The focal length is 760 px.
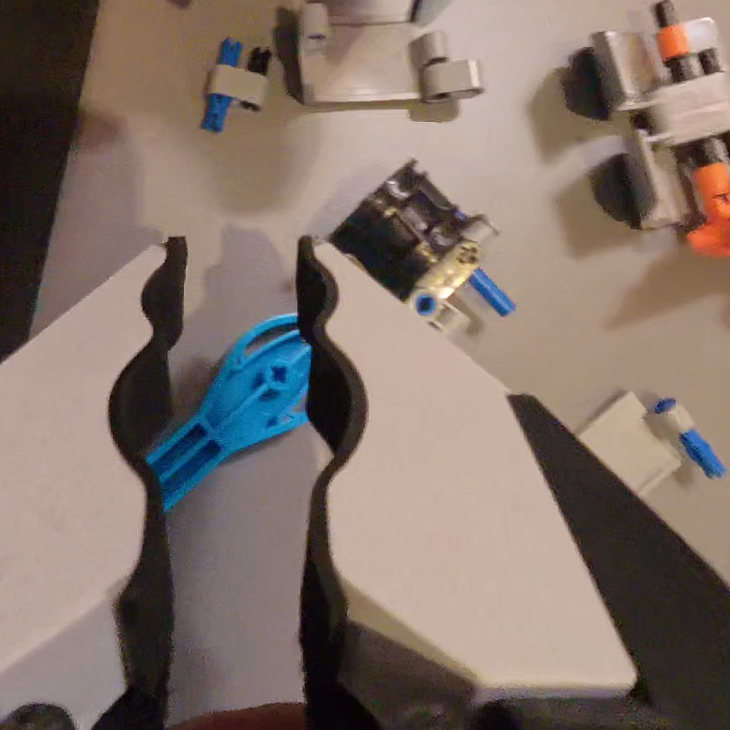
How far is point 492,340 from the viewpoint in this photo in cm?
21.2

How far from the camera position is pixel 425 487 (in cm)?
8.4

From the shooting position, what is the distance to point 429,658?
0.225 ft

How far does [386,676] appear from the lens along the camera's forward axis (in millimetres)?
73

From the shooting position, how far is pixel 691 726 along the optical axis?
67 millimetres

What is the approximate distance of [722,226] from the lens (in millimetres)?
220
